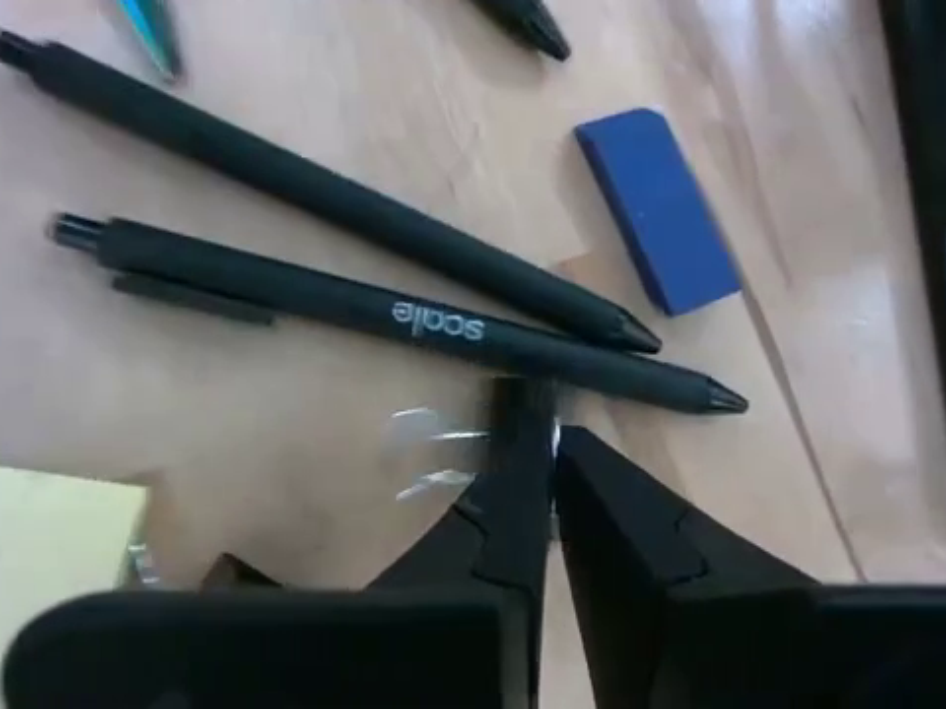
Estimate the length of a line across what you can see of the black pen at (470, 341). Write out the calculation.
Physical size ≈ 14.5 cm
Endpoints: (51, 237), (743, 410)
Apparent size = √((743 − 51)² + (410 − 237)²) = 713 px
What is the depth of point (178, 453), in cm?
12.1
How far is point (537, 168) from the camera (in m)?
0.146
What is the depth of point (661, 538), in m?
0.067
